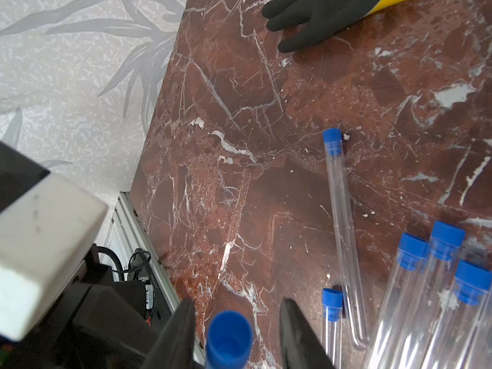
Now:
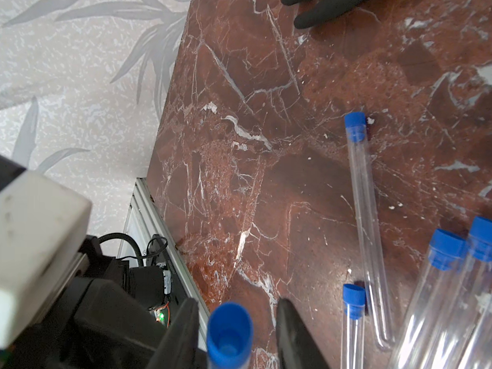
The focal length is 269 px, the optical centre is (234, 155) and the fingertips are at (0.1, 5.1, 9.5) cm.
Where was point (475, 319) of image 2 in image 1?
[437, 314]
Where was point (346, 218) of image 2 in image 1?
[325, 226]
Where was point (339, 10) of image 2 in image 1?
[318, 38]
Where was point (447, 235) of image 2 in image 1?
[413, 238]
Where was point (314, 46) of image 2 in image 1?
[296, 69]
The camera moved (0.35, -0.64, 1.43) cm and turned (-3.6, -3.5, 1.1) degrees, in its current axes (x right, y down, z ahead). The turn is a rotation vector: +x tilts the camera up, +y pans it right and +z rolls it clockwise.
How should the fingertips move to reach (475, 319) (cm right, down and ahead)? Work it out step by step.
In image 1: (437, 314)
Lens distortion: small
With the camera's turn undone = (437, 314) rotated by (3.6, 3.5, -1.1) degrees = (459, 295)
Parallax in y = 295 - 319 = -24 px
Pixels from centre = 295 - 155 = 140 px
Depth = (focal length * move down - pixels from centre * move ahead) / parallax = (269 * (-0.64) - 140 * 1.43) / (-24) = (-172.16 - 200.2) / (-24) = -372.36 / (-24) = 15.5 cm
Right of the camera ≈ 13.9 cm
Down from the camera ≈ 8.8 cm
Offset = (right, down, depth) - fingertips = (13.9, 8.8, 15.5) - (0.1, 5.1, 9.5) = (13.8, 3.7, 6.0) cm
Would closing now pinch that exact spot? no
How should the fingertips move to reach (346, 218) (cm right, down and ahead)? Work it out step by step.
In image 1: (325, 226)
Lens distortion: small, but non-square pixels can throw off triangulation
Estimated depth ≈ 22.3 cm
Right of the camera ≈ 9.3 cm
Down from the camera ≈ 4.9 cm
Offset = (right, down, depth) - fingertips = (9.3, 4.9, 22.3) - (0.1, 5.1, 9.5) = (9.2, -0.2, 12.8) cm
Would closing now pinch that exact spot? no
